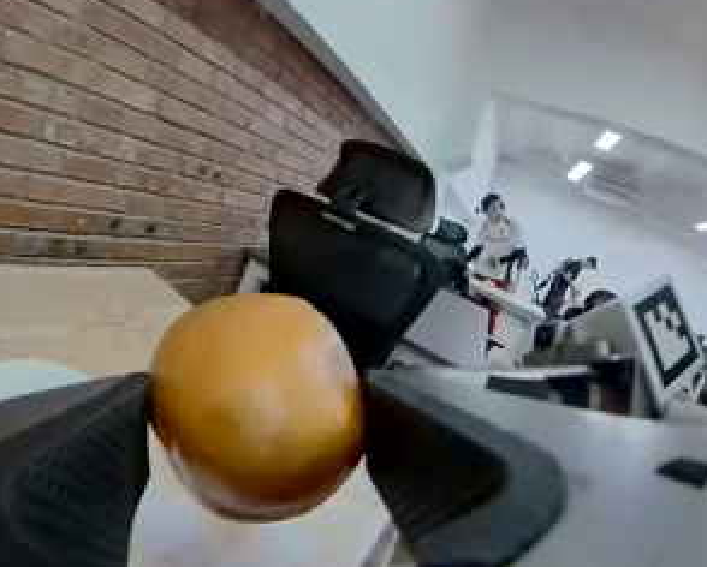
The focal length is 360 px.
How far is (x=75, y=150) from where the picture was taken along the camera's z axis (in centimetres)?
54.2

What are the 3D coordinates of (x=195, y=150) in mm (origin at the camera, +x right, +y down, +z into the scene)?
(-399, -337, 823)

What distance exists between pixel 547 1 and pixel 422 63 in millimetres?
1665

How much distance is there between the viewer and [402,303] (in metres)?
0.91

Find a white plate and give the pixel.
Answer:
(18, 388)

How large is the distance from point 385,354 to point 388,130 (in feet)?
4.00

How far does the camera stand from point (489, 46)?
7.816 feet

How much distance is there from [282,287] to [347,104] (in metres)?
0.83

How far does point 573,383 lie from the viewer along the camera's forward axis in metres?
0.21

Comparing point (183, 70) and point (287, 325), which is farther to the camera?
point (183, 70)

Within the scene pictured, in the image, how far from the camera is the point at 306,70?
1069mm

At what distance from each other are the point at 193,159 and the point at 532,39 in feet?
8.84

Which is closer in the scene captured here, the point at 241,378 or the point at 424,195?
the point at 241,378

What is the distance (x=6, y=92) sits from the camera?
0.37 metres

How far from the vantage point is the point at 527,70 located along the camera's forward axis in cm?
231.0

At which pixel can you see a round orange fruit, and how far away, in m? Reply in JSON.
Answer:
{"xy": [253, 402], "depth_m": 0.078}

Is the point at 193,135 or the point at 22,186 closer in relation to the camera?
the point at 22,186

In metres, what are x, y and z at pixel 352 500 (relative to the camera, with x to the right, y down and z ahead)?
(0.007, 0.243, 0.400)

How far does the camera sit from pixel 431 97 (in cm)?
190.0
